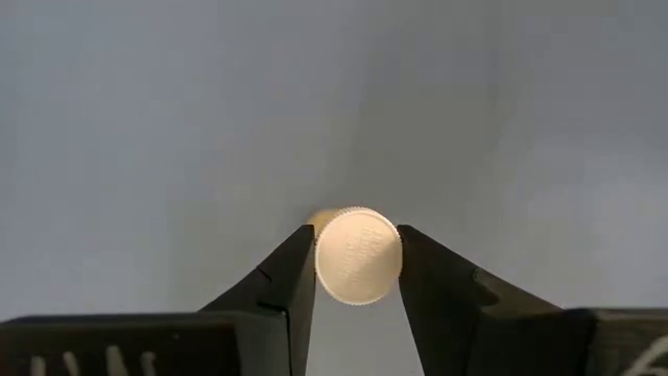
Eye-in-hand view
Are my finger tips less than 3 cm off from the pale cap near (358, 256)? Yep
